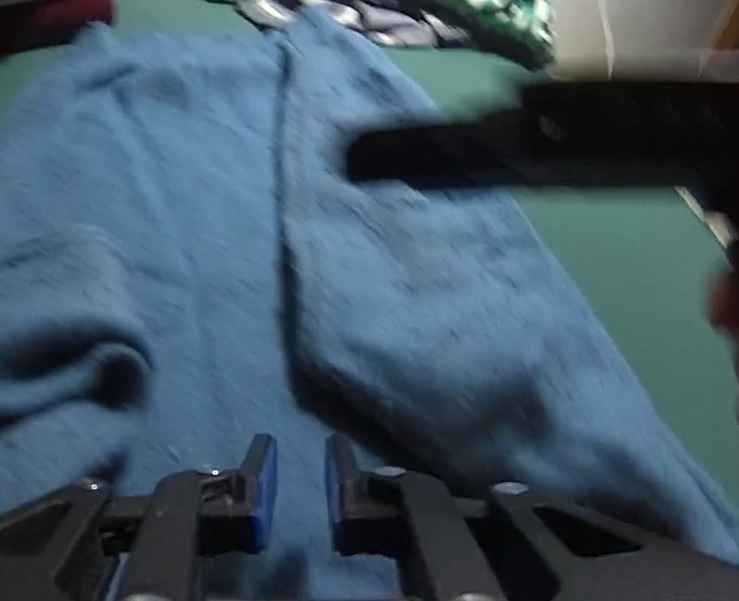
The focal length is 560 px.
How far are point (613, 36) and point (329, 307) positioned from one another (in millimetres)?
1068

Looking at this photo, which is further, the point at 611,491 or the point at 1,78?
the point at 1,78

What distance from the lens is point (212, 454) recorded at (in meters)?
0.177

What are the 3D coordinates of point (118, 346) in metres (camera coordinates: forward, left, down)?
(0.172, 0.083, 0.015)

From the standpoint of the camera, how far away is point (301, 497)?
0.175m

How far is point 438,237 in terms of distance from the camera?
0.267m

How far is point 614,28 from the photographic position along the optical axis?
951mm

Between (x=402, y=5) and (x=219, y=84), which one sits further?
(x=402, y=5)

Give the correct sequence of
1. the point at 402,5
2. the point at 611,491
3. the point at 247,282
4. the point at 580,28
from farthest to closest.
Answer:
the point at 580,28
the point at 402,5
the point at 247,282
the point at 611,491

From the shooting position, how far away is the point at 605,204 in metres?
0.386

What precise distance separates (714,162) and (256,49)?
1.128ft

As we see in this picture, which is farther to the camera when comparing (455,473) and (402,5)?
(402,5)

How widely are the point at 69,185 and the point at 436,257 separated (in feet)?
0.601

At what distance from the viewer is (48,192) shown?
9.34 inches

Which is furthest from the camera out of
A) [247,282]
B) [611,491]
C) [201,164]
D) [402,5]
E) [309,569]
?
[402,5]

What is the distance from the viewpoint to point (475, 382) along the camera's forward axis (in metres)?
0.200

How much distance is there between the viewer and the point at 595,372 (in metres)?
0.226

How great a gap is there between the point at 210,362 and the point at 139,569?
0.463 feet

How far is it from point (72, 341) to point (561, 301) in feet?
0.677

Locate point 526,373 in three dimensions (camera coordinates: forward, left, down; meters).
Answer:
(0.210, -0.061, 0.028)

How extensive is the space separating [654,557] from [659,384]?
0.761 ft

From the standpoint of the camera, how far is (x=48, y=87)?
290 millimetres

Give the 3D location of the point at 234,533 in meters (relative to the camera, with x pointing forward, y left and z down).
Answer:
(0.092, 0.024, 0.042)
